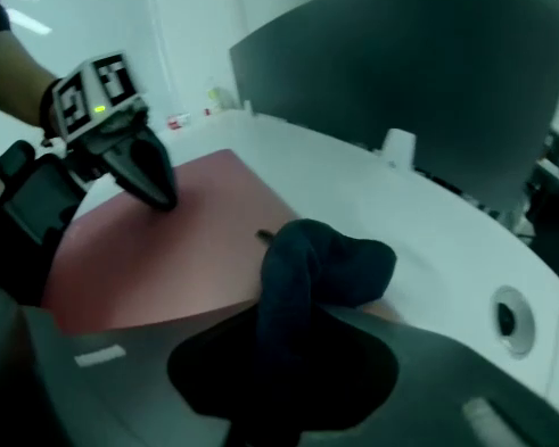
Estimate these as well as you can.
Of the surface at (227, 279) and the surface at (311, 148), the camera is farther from the surface at (311, 148).
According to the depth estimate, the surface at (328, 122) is 28.7 centimeters from the camera.
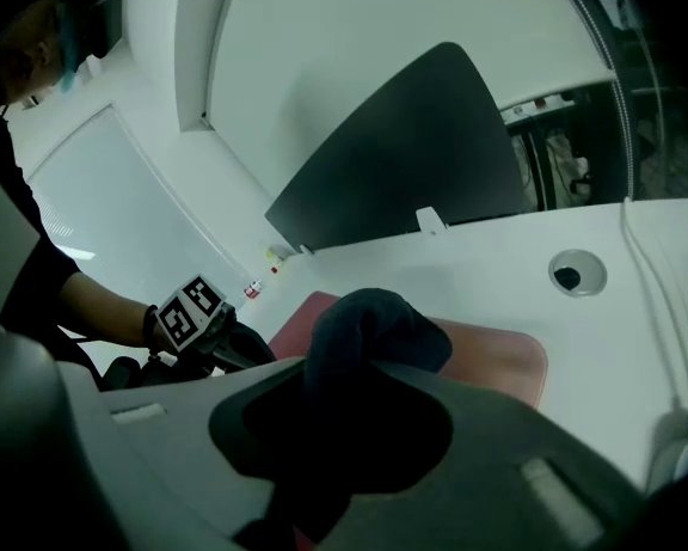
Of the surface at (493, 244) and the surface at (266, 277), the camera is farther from the surface at (266, 277).
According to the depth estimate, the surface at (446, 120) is 16.1 centimeters from the camera.
